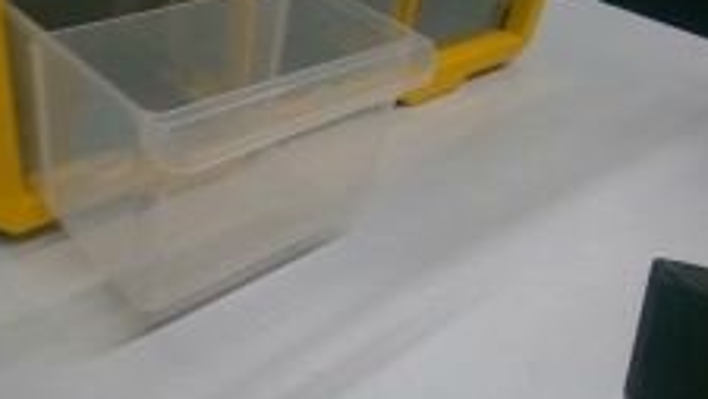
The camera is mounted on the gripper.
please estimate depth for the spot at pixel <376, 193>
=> 35.7 cm
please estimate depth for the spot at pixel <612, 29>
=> 61.8 cm
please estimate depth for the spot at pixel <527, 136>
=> 43.7 cm
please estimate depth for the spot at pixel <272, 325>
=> 26.7 cm
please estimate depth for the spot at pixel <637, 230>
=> 37.3 cm
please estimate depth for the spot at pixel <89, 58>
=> 23.0 cm
